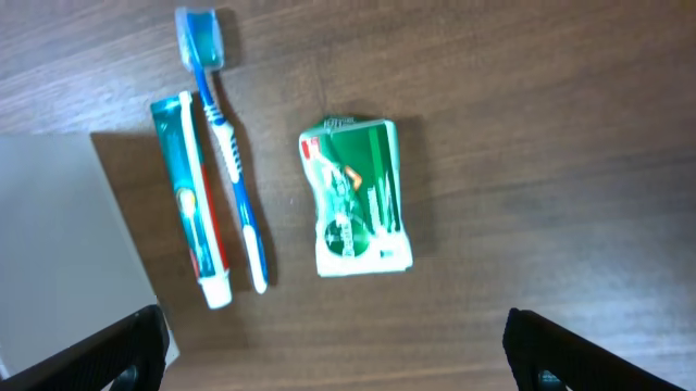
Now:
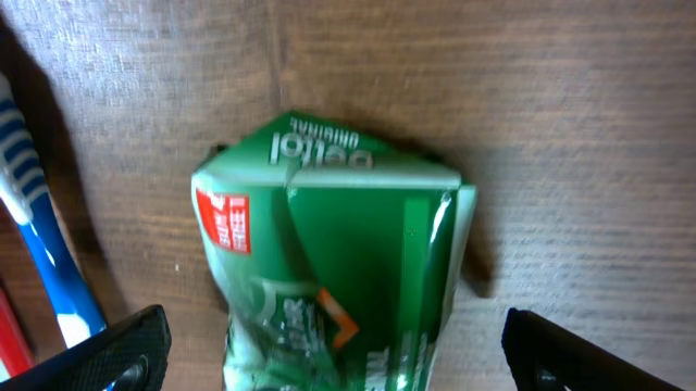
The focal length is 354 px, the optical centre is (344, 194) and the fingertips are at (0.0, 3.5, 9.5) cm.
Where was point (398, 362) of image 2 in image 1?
[379, 191]
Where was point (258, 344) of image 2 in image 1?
[327, 199]
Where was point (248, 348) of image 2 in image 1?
[324, 204]
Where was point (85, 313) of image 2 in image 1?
[254, 227]
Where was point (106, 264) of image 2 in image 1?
[260, 207]
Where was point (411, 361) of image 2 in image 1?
[384, 189]
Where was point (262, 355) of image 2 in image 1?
[329, 204]
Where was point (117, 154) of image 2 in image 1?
[267, 151]
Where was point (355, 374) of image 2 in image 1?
[364, 200]
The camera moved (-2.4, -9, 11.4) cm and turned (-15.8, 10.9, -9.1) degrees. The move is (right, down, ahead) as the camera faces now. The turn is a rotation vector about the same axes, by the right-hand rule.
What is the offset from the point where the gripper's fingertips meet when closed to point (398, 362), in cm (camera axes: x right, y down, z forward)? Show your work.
Same point in image 1: (379, 191)
Lens distortion: small
Without the rotation = (379, 191) rotated by (15.8, -10.9, 9.1) degrees = (319, 91)
Disparity in y = 91 - 362 = -271 px
Pixels from centre = 91 - 194 = -103 px
Depth = (focal length * move down - pixels from centre * move ahead) / disparity = (354 * (-9) - (-103) * 11.4) / (-271) = (-3186 - (-1174.2)) / (-271) = -2011.8 / (-271) = 7.4 cm
Right of the camera = (x - centre x) * depth / focal length = (398 - 344) * 7.4 / 354 = 1.1 cm
Down from the camera = (y - centre y) * depth / focal length = (362 - 194) * 7.4 / 354 = 3.5 cm
Offset = (right, down, depth) - fingertips = (1.1, 3.5, 7.4) - (0.0, 3.5, 9.5) = (1.1, 0.0, -2.1) cm
Between the fingers? yes
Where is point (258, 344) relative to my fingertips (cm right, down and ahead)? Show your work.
Same point in image 1: (327, 199)
Lens distortion: small
Without the rotation = (327, 199) rotated by (15.8, -10.9, 9.1) degrees = (263, 89)
Disparity in y = 89 - 344 = -255 px
Pixels from centre = 89 - 194 = -105 px
Depth = (focal length * move down - pixels from centre * move ahead) / disparity = (354 * (-9) - (-105) * 11.4) / (-255) = (-3186 - (-1197)) / (-255) = -1989 / (-255) = 7.8 cm
Right of the camera = (x - centre x) * depth / focal length = (258 - 344) * 7.8 / 354 = -1.9 cm
Down from the camera = (y - centre y) * depth / focal length = (344 - 194) * 7.8 / 354 = 3.3 cm
Offset = (right, down, depth) - fingertips = (-1.9, 3.3, 7.8) - (0.0, 3.5, 9.5) = (-1.9, -0.2, -1.7) cm
Between the fingers? yes
